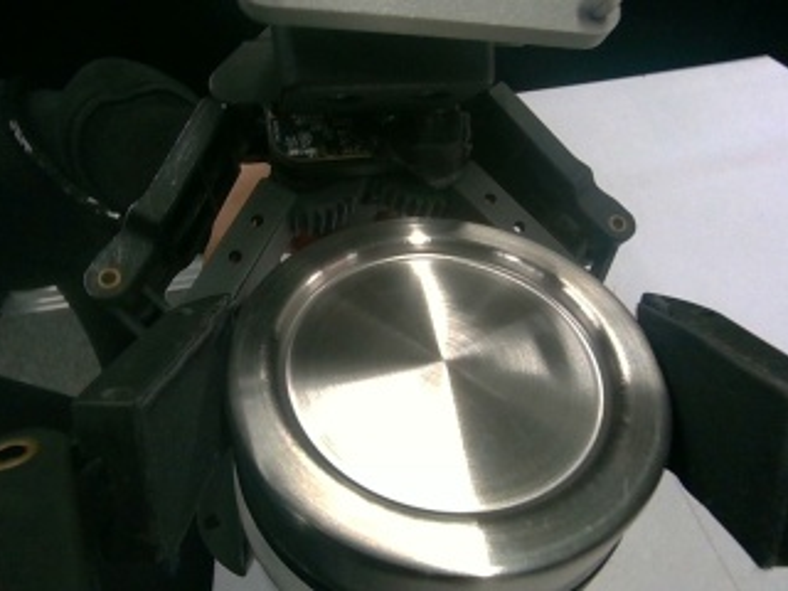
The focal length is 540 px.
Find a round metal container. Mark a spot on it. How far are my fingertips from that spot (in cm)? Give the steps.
Where the fingertips would meet: at (428, 326), depth ≈ 11.2 cm
Round metal container: at (449, 412), depth ≈ 7.9 cm
Ahead = object depth − fingertip depth = 7.9 − 11.2 = -3.3 cm
Right of the fingertips ≈ 0.1 cm
Down from the fingertips ≈ 1.1 cm
Distance = √(ahead² + right² + down²) = √((-3.3)² + 0.1² + 1.1²) = 3.5 cm
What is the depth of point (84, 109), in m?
0.249
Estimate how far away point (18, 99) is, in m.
0.265
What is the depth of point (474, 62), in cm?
12.0
